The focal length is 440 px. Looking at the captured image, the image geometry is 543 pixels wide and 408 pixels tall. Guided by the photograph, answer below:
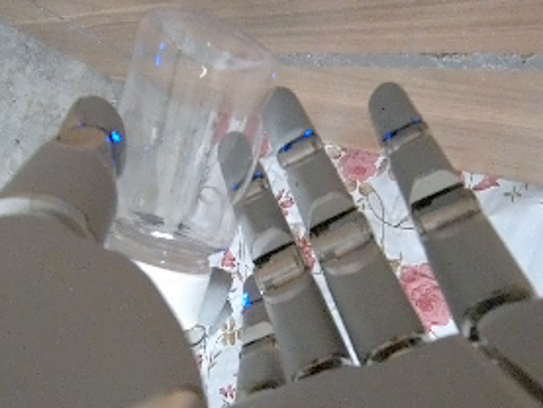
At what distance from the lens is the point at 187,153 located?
0.435ft

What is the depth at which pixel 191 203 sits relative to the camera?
135 mm

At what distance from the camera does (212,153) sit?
0.444 ft

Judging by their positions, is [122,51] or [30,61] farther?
[30,61]

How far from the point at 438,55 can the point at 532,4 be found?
0.237ft

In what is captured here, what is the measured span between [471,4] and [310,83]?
0.656 feet

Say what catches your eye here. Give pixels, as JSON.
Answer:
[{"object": "clear medicine bottle", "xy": [177, 142]}]

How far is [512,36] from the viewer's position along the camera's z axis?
0.23 meters

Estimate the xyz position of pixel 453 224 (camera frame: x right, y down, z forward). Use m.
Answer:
(0.045, 0.006, 0.114)

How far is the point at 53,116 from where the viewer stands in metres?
0.73

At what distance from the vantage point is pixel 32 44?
695mm

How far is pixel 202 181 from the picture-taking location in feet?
0.44

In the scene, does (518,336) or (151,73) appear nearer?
(518,336)

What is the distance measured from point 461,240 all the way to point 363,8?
0.575 feet

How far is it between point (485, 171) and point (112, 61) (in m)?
0.49

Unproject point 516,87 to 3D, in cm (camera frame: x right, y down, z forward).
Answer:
(14.0, -5.9, 27.8)

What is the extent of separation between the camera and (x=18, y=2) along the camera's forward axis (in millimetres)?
505

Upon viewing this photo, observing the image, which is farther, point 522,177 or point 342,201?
point 522,177
